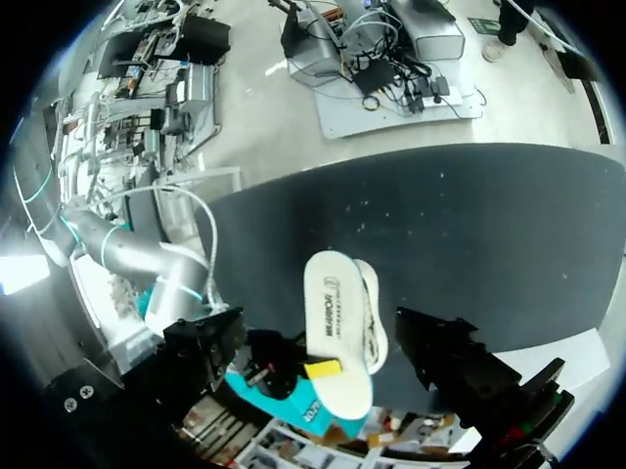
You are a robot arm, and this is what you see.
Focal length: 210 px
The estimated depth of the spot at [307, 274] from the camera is 208mm.
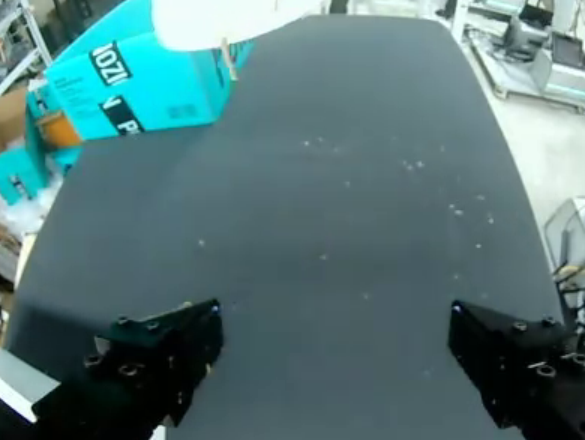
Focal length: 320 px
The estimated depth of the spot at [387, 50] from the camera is 503mm.
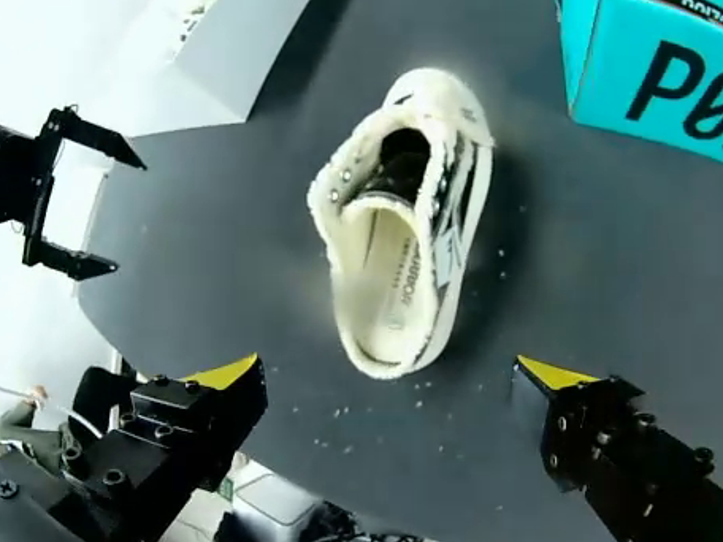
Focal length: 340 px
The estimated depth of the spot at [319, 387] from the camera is 295mm.
